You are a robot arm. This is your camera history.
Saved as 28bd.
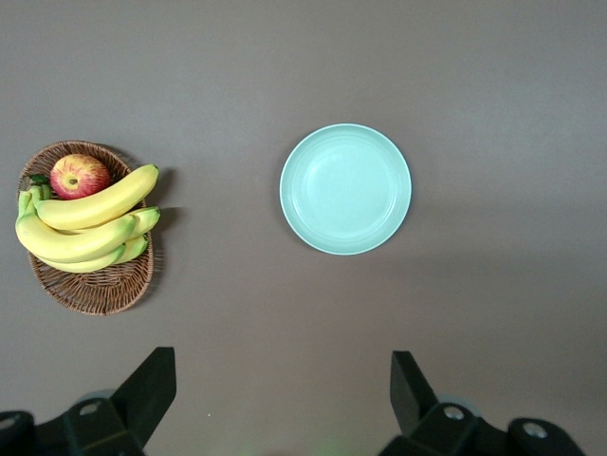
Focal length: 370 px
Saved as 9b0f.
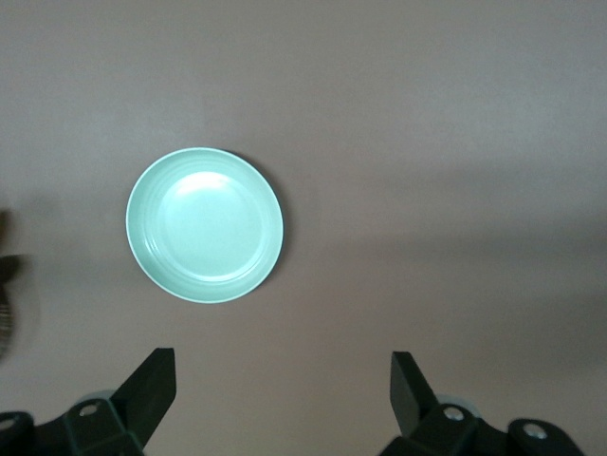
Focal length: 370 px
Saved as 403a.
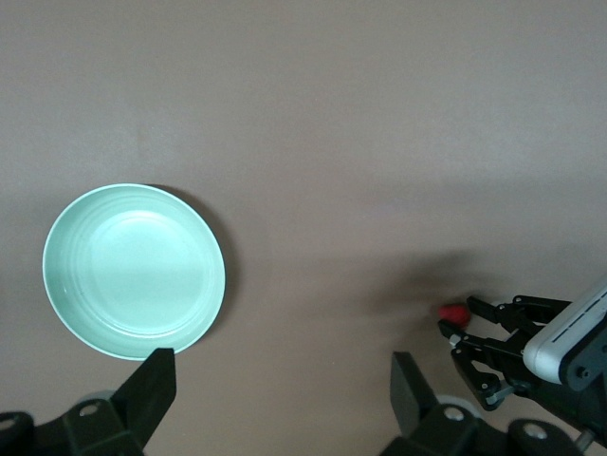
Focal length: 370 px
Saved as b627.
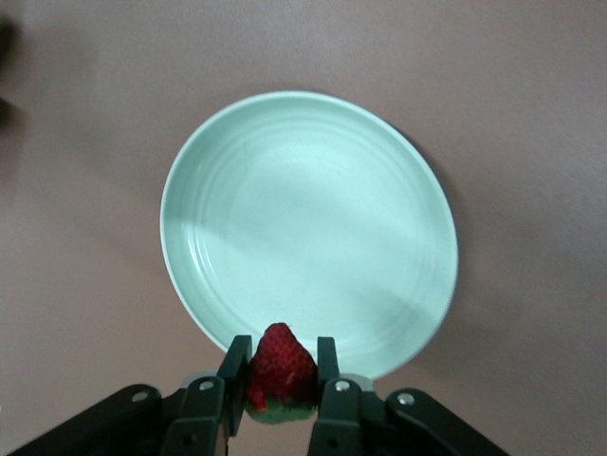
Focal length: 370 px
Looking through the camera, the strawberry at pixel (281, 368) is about one hundred thirty-four millimetres away.
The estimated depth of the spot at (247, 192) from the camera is two hundred fifty-nine millimetres.
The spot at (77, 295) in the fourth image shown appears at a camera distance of three hundred forty-nine millimetres.
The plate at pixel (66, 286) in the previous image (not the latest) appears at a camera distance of four hundred twelve millimetres.
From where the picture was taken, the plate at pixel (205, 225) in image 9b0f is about four hundred eighty-three millimetres away.
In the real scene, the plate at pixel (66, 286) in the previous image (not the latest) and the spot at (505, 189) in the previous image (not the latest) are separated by five hundred seven millimetres, point to point.
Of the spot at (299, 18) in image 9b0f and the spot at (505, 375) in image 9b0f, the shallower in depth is the spot at (299, 18) in image 9b0f.
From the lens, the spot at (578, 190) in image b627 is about two hundred three millimetres away.
